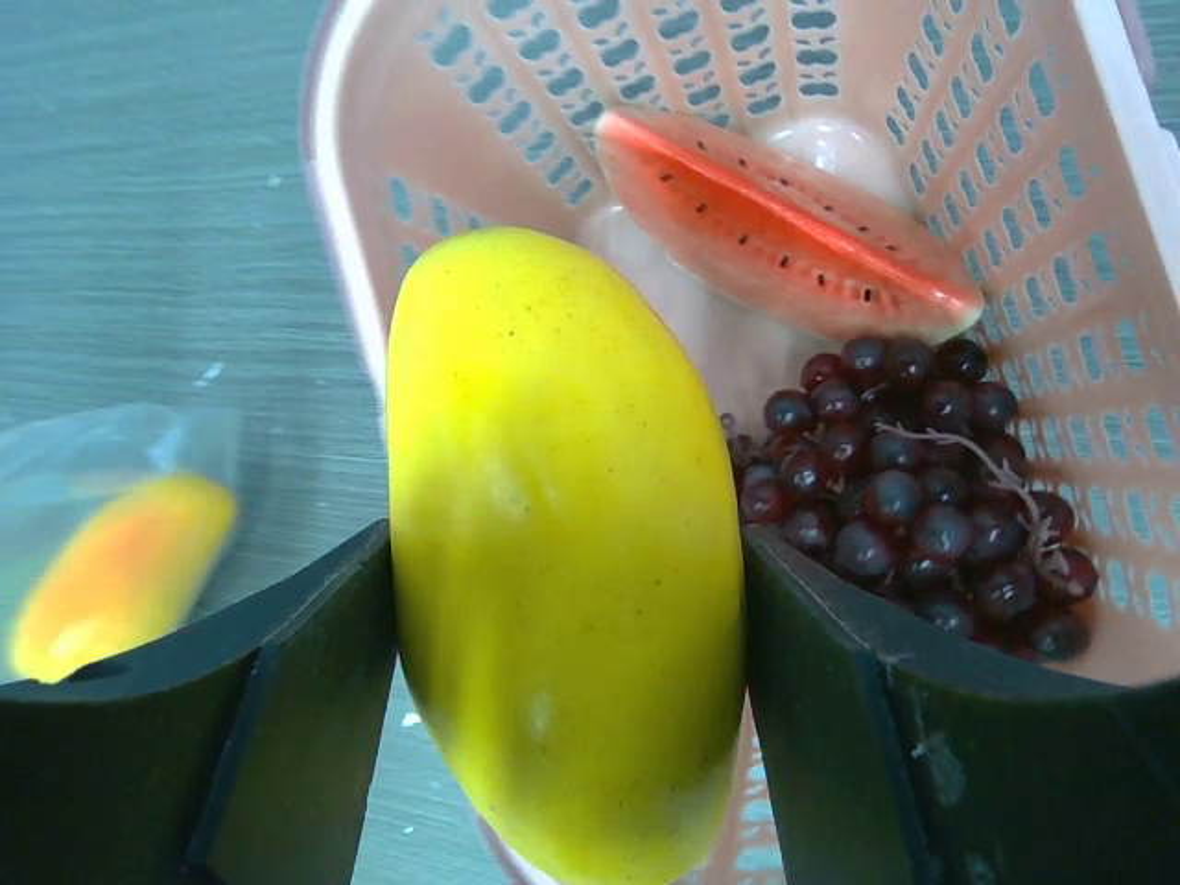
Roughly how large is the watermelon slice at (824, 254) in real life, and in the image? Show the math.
Physical size ≈ 15.2 cm
Endpoints: (599, 157), (974, 320)
Size in pixels = √((974 − 599)² + (320 − 157)²) = 409 px
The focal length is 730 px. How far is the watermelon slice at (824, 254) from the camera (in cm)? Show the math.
Distance = focal length × physical size / size in pixels = 730 × 15.2 / 409 = 27.1 cm
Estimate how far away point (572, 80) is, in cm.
26.4
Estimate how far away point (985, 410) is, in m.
0.251
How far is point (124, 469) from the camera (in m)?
0.468
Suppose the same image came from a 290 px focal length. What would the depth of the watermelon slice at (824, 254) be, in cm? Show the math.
Distance = focal length × physical size / size in pixels = 290 × 15.2 / 409 = 10.8 cm
